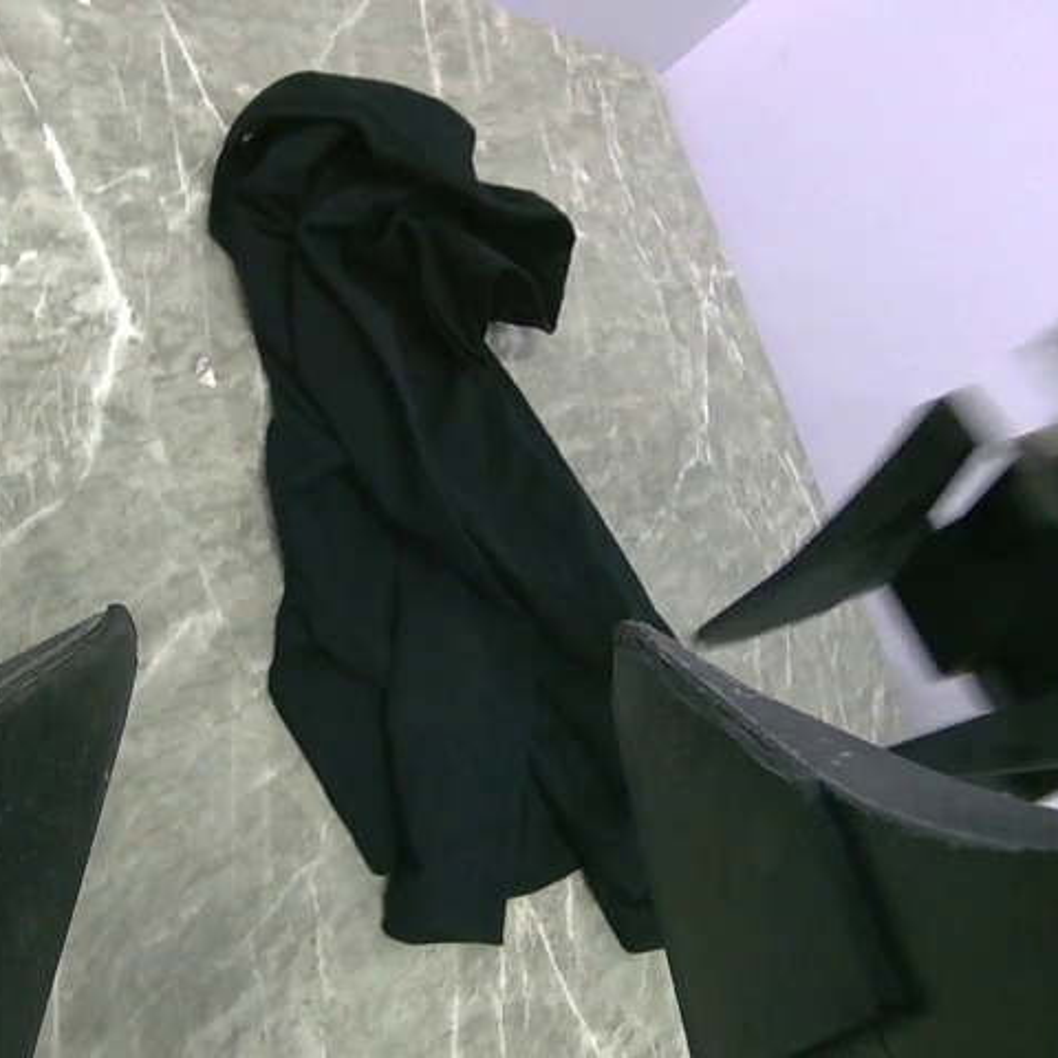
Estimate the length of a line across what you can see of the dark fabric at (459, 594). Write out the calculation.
True span ≈ 41.7 cm
Edges: (394, 86), (502, 923)
Apparent span = √((502 − 394)² + (923 − 86)²) = 844 px
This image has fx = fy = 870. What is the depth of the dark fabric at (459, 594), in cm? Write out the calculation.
Distance from the camera = focal length × true span / apparent span = 870 × 41.7 / 844 = 43.0 cm
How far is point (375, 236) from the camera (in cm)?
42.9
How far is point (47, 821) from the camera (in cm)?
11.4
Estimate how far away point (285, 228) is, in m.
0.417
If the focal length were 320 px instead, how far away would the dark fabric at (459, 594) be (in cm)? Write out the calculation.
Distance from the camera = focal length × true span / apparent span = 320 × 41.7 / 844 = 15.8 cm
